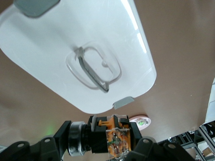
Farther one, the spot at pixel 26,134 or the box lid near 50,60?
The spot at pixel 26,134
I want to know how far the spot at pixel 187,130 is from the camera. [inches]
44.0 in
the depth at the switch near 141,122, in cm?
80.3 cm
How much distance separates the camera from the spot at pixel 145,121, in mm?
804 mm
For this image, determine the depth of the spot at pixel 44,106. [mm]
553 mm
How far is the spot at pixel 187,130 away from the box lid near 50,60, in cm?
126.7 cm
